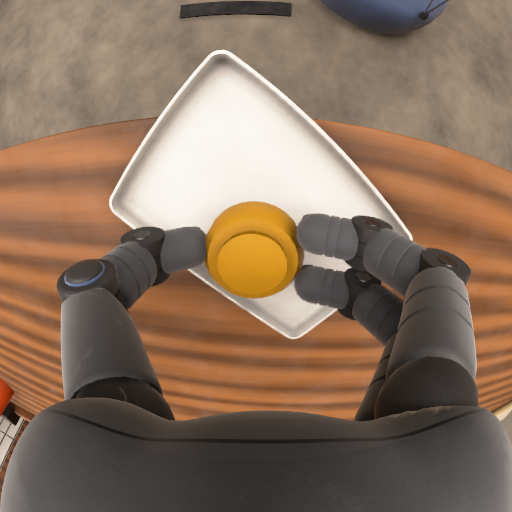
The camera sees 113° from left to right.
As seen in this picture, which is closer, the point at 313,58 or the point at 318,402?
the point at 318,402

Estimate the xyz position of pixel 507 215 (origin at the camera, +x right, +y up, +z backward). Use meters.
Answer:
(0.261, 0.042, -0.177)

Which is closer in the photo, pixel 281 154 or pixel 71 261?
pixel 281 154

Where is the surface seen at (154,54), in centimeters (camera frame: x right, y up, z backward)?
(-37.4, 74.3, -70.4)

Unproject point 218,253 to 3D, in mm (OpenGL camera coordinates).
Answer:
(-20, 1, -135)

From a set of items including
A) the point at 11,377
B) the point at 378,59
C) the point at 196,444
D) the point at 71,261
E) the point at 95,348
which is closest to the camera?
the point at 196,444

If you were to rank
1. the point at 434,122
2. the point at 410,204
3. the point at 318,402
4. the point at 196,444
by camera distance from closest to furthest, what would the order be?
the point at 196,444
the point at 410,204
the point at 318,402
the point at 434,122

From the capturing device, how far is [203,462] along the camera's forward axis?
24mm

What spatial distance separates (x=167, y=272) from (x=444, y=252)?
5.22 inches

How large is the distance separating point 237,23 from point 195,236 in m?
0.962

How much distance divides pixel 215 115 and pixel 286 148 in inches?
2.09

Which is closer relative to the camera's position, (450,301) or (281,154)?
(450,301)

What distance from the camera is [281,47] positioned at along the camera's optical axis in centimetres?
69.9

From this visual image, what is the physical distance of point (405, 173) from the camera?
170mm

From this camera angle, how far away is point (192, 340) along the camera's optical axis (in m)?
0.260

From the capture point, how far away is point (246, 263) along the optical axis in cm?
13.2

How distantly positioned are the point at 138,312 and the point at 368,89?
0.993 metres

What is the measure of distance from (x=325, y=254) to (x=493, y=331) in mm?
364

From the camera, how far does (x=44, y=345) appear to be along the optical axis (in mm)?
297

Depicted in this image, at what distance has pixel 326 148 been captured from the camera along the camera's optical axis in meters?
0.163

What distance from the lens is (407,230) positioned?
0.174 metres

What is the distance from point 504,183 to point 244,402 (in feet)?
1.335

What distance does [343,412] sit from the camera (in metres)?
0.337
